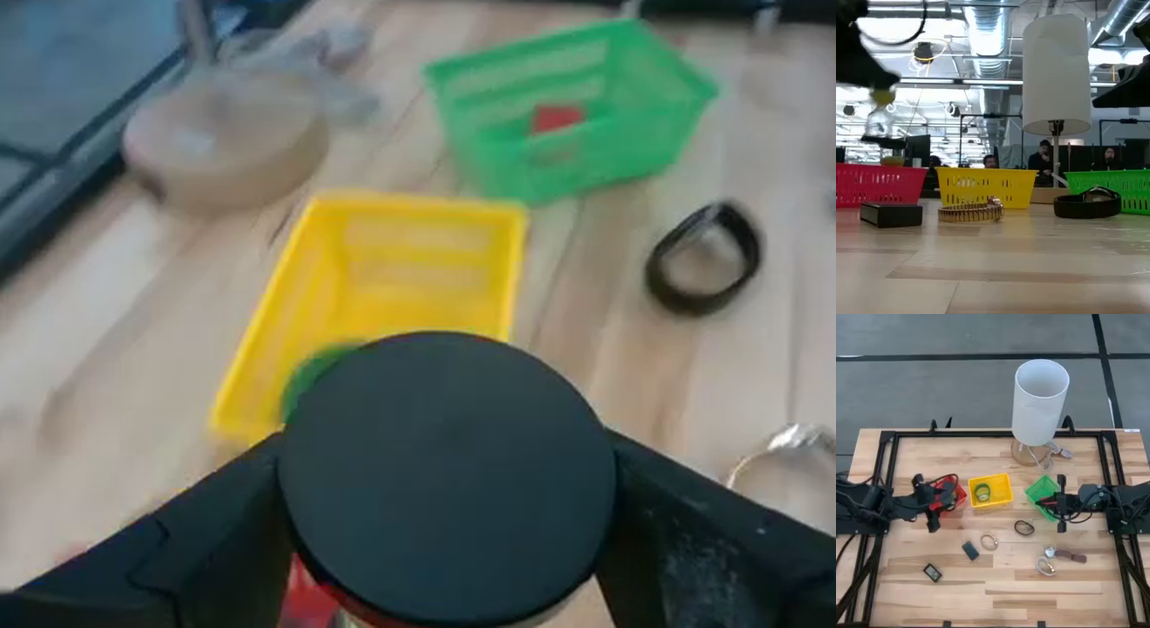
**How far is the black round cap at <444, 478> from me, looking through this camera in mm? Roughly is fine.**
85 millimetres

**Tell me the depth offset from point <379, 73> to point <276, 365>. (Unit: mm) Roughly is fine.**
-255 millimetres

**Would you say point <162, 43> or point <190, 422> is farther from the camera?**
point <162, 43>

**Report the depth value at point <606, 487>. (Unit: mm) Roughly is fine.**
88 millimetres

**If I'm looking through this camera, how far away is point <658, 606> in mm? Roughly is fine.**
80 millimetres

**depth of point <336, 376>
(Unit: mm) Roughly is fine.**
95 millimetres

